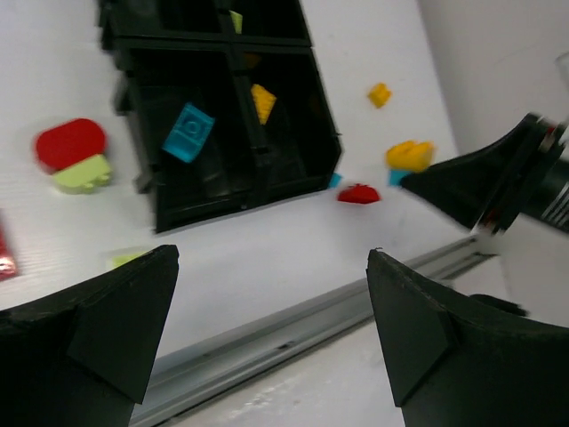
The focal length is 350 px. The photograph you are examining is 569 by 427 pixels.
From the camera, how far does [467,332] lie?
0.068 meters

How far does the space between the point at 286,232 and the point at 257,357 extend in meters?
0.162

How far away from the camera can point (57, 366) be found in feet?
0.236

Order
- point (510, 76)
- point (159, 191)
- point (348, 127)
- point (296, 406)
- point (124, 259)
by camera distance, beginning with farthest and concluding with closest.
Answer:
point (510, 76) → point (348, 127) → point (296, 406) → point (124, 259) → point (159, 191)

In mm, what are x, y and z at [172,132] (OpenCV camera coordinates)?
(-117, -89, 364)

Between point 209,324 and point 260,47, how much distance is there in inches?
12.67

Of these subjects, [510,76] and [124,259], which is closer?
[124,259]

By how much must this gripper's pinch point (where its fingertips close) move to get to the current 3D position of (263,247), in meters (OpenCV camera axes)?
(-0.021, 0.023, 0.301)

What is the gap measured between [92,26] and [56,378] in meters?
0.423

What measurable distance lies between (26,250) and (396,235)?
51.0 cm

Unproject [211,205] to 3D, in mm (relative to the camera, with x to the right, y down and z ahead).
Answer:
(-79, -12, 376)

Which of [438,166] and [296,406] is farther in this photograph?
[296,406]

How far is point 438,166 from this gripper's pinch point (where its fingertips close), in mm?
237

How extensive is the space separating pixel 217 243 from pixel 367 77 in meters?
0.414

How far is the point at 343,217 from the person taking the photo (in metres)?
0.534

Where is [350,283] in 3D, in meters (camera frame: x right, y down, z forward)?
(0.099, 0.099, 0.522)

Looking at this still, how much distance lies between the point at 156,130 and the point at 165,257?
299 millimetres

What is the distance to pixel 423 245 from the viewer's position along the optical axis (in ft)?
2.069

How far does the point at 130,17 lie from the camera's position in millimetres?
400

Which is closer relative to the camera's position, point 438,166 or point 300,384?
point 438,166

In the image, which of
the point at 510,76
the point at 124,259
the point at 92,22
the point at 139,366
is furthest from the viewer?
the point at 510,76

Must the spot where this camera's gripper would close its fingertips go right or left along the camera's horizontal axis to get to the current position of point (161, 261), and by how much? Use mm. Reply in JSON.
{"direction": "left", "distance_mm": 40}

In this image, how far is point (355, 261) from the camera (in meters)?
0.532

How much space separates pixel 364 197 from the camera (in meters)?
0.521

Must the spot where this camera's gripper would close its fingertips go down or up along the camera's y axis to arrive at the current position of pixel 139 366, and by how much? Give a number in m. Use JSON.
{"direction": "down", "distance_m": 0.032}

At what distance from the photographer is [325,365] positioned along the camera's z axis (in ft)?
1.531

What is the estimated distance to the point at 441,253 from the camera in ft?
2.206
